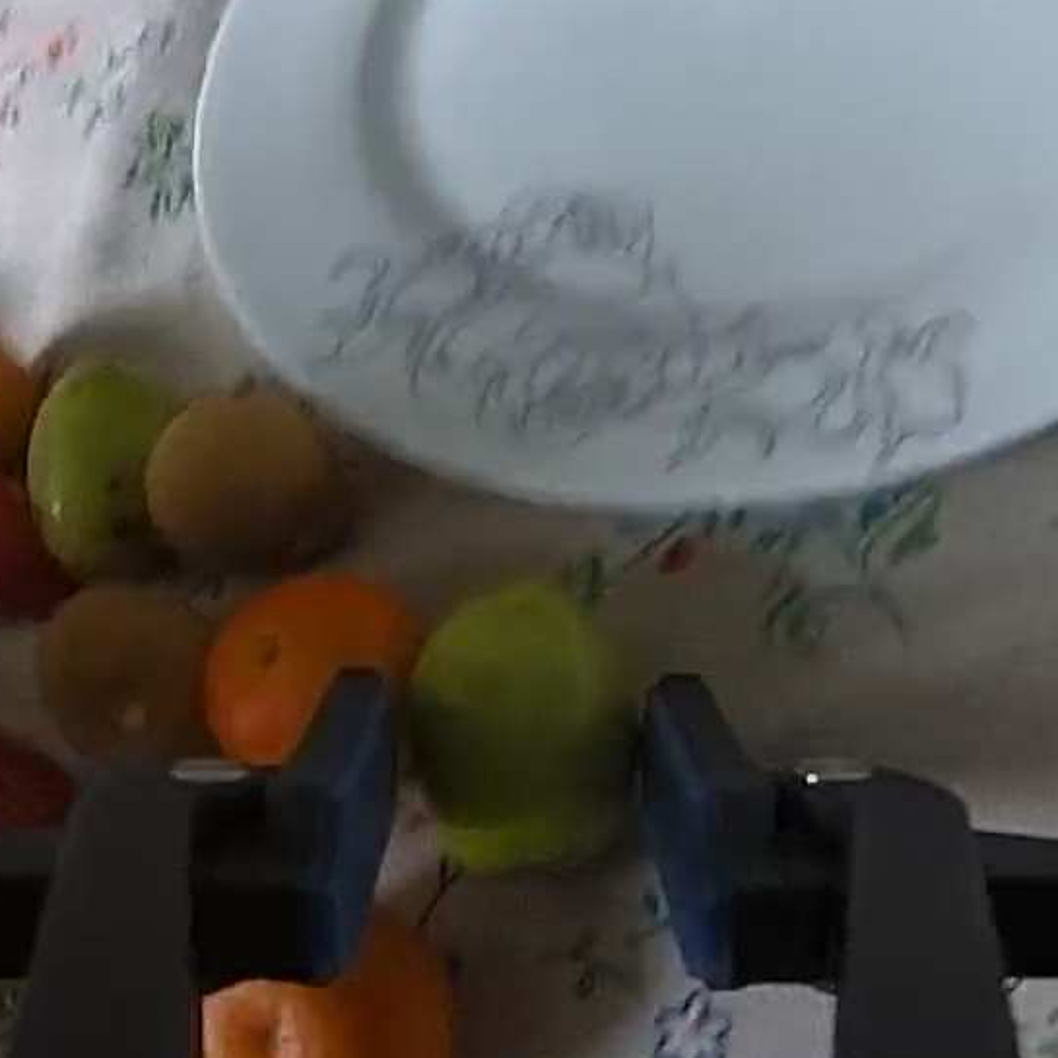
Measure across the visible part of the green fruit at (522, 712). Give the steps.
True size ≈ 3.3 cm
Edge pixels: (513, 587), (533, 864)
Size in pixels = sqrt((533 - 513)^2 + (864 - 587)^2) = 278 px
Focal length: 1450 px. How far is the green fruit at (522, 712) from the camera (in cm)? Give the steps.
Depth = focal length * true size / size in pixels = 1450 * 3.3 / 278 = 17.2 cm
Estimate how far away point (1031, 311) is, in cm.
17.6
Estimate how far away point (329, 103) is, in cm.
25.1
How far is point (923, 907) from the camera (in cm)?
7.8
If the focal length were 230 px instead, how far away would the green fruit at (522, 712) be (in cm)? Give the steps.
Depth = focal length * true size / size in pixels = 230 * 3.3 / 278 = 2.7 cm
